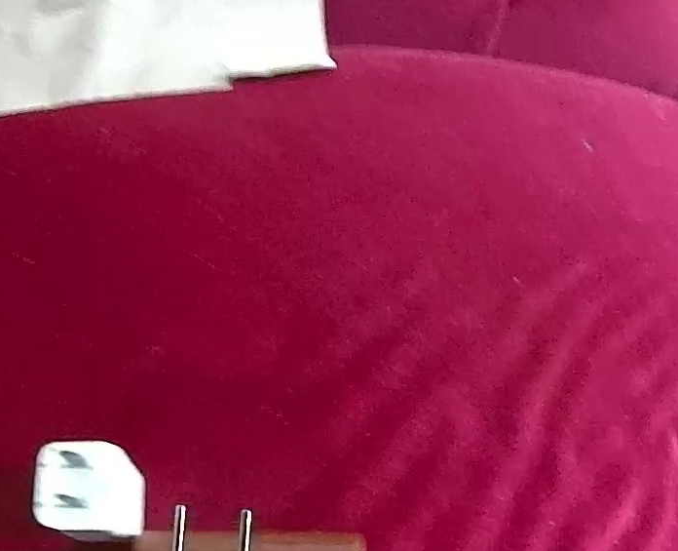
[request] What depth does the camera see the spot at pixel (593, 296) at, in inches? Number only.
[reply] 10.5
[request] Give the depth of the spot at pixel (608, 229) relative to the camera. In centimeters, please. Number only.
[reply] 29.8
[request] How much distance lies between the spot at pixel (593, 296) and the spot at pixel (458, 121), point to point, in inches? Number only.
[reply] 4.9
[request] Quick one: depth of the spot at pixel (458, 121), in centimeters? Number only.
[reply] 33.2
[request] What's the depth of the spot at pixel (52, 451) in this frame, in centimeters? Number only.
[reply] 16.1
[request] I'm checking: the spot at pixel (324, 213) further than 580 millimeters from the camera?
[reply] no
